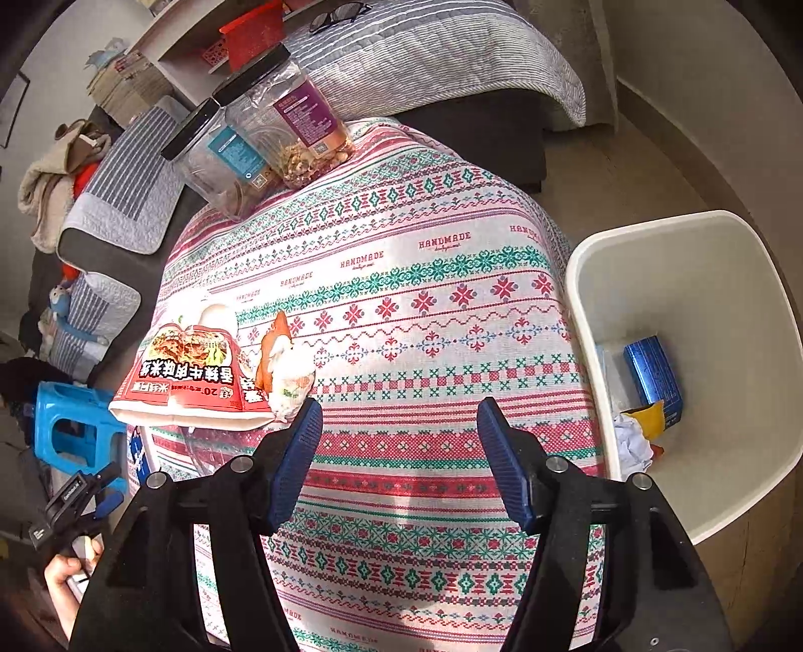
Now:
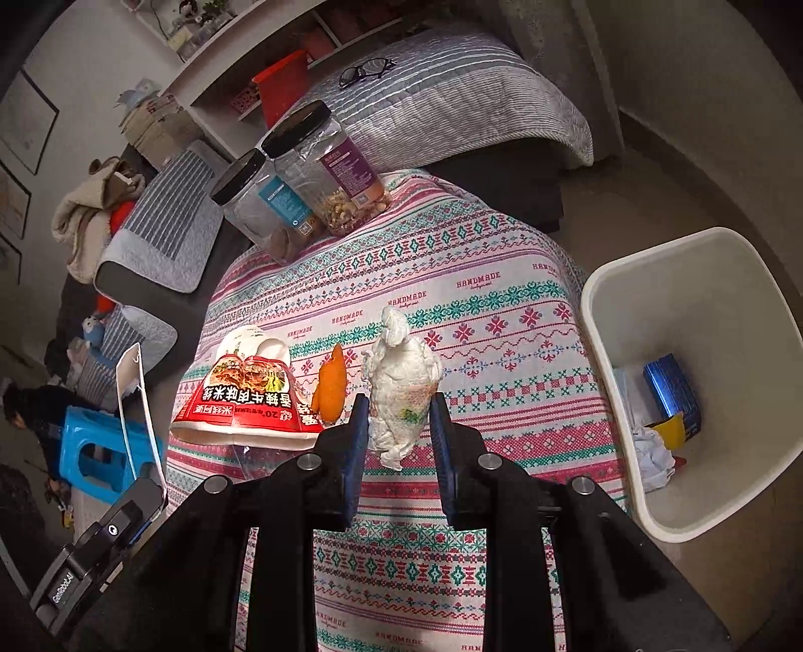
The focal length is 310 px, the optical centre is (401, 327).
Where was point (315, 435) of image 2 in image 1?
[259, 415]
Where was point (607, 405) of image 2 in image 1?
[589, 399]
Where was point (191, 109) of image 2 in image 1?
[160, 65]
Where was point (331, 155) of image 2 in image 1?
[286, 100]
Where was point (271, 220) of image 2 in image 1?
[223, 173]
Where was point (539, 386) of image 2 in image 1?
[510, 373]
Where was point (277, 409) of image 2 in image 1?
[217, 385]
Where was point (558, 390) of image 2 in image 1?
[533, 379]
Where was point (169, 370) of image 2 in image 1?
[134, 335]
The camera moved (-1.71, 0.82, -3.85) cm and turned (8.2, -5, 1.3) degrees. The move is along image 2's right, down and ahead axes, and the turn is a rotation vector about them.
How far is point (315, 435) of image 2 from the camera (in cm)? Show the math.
In image 1: (259, 415)
Lens distortion: too large to triangulate
Depth ≈ 25.7 cm
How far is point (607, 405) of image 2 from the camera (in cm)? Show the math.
In image 1: (589, 399)
Lens distortion: too large to triangulate
Depth ≈ 18.3 cm
